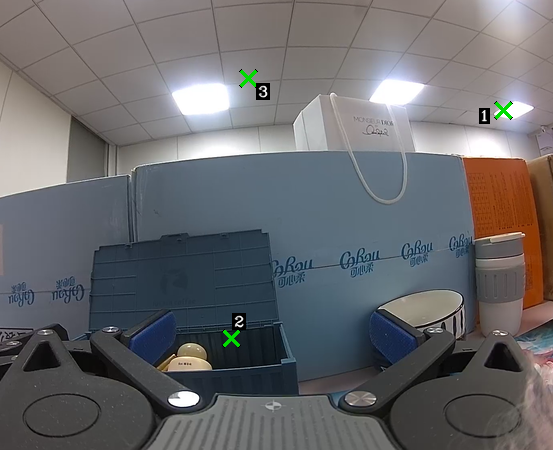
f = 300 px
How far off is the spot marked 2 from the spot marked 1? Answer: Approx. 5.334 meters
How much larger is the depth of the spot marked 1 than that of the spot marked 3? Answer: Approx. 0.663 meters
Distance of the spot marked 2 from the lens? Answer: Approx. 0.266 meters
